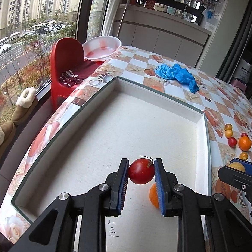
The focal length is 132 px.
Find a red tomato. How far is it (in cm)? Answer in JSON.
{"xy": [141, 170], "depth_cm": 10.9}
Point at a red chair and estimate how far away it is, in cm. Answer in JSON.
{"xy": [66, 61], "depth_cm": 68.8}
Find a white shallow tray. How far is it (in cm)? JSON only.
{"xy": [119, 119], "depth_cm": 23.2}
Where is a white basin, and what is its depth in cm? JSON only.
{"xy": [102, 47], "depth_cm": 112.6}
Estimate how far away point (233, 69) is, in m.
1.286
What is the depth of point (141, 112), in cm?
25.9
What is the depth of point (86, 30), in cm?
93.0
